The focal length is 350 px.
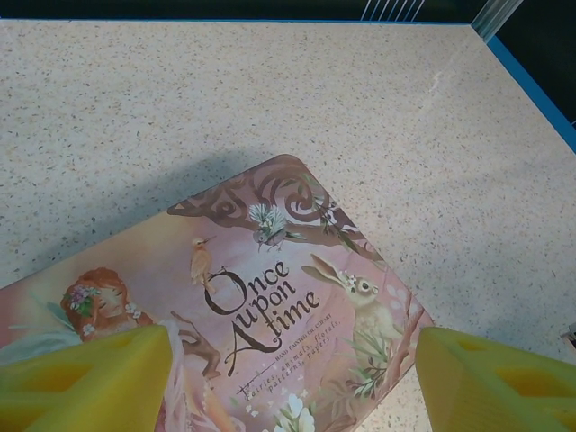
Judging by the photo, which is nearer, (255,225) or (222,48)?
(255,225)

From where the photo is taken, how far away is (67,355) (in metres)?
0.072

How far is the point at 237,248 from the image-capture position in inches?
9.22

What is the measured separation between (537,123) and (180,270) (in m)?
0.606

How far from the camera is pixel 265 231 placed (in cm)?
24.5

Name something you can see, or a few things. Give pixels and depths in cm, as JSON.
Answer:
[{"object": "printed lid", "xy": [270, 270], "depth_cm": 23.3}]

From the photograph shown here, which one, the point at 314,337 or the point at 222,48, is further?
the point at 222,48

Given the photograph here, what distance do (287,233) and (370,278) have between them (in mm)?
67

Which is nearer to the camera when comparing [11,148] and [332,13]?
[11,148]

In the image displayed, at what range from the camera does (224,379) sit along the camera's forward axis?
0.641 feet

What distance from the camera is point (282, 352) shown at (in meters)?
0.211

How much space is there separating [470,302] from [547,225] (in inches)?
7.37

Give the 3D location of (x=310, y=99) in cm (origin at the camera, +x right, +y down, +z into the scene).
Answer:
(2.8, -14.8, 44.6)

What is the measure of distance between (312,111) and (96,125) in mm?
243

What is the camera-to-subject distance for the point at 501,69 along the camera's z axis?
1.995 ft

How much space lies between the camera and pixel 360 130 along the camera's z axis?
443 millimetres

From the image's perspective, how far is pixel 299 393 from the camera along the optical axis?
0.202m

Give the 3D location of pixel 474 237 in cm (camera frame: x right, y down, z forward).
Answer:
(21.9, 2.5, 40.7)
